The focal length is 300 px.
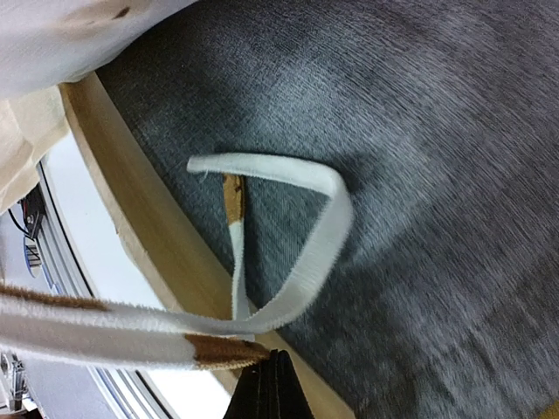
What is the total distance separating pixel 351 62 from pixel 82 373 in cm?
46.5

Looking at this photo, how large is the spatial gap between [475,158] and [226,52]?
13.0 centimetres

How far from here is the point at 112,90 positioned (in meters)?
0.182

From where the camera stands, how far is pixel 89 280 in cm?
31.1

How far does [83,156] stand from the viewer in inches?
5.61

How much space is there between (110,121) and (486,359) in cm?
22.7

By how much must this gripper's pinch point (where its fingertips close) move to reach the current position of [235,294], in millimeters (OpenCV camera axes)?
(-16, -15, 34)

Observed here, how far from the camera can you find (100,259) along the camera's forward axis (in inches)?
11.72

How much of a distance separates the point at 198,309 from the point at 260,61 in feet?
0.383

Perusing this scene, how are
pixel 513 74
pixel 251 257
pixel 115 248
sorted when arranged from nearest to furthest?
pixel 513 74
pixel 251 257
pixel 115 248

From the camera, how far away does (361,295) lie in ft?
0.369

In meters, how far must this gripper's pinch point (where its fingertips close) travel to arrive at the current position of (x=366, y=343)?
0.040

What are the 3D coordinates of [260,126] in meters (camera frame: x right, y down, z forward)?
(-0.006, -0.039, 0.135)

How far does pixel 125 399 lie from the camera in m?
0.275

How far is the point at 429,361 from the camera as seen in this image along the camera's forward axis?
0.093 meters

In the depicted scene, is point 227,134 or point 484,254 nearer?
point 484,254

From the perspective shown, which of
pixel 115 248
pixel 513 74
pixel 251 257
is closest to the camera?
pixel 513 74

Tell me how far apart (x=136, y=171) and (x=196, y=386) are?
0.202 meters

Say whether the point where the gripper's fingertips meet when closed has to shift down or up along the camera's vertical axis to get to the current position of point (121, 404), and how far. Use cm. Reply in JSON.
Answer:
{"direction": "down", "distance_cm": 18.4}

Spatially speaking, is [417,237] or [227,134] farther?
[227,134]

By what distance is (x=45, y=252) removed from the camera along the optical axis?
356mm

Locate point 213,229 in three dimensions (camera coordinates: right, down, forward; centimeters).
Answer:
(-2.9, 0.9, 14.2)

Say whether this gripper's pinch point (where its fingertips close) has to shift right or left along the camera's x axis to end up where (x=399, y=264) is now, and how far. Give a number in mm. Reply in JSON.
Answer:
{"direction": "right", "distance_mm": 47}

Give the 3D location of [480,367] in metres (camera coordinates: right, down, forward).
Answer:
(0.075, 0.057, 0.080)

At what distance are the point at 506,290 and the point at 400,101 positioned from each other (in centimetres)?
8.1

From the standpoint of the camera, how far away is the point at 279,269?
0.421ft

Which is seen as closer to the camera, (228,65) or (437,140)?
(437,140)
